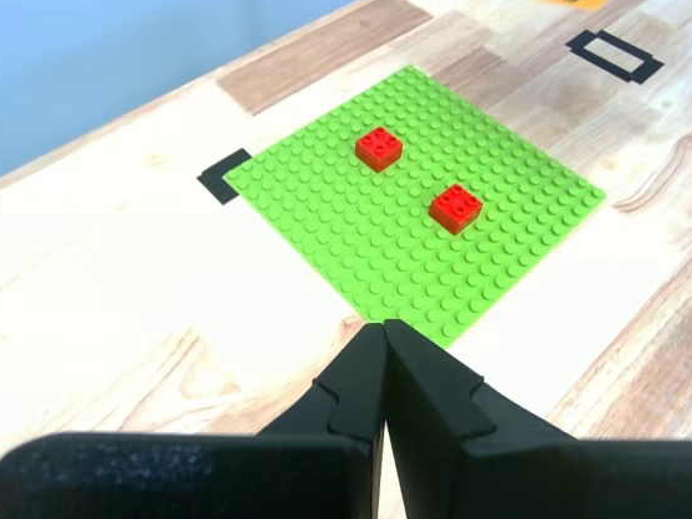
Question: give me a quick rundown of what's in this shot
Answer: Two red toy bricks sit on a green studded baseplate on a wood-look surface, with black markings nearby and dark gripper fingers at the bottom edge.

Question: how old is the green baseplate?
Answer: Can't tell its age from a photo.

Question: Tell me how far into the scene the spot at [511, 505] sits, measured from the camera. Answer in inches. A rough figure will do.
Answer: Around 2 inches

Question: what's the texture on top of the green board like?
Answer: It's covered in a regular grid of small round studs.

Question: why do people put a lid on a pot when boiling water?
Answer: It traps heat, so the water boils faster.

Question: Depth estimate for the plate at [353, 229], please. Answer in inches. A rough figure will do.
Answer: Around 17 inches

